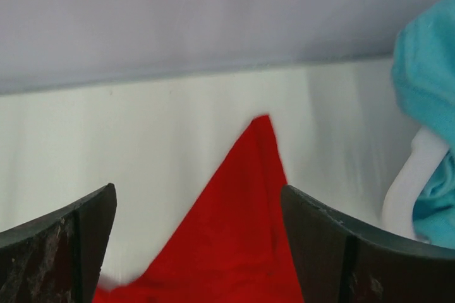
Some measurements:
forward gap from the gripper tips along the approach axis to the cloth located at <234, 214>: 39 millimeters
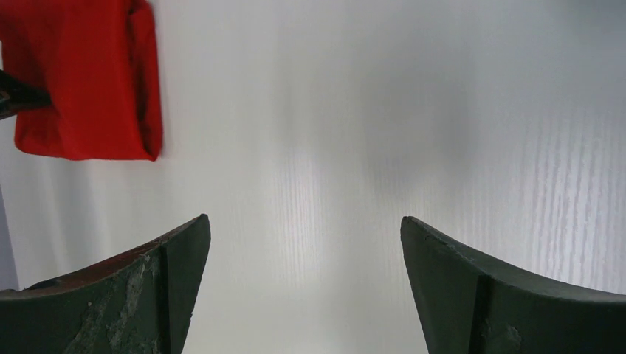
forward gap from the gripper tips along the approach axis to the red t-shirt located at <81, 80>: 266 millimeters
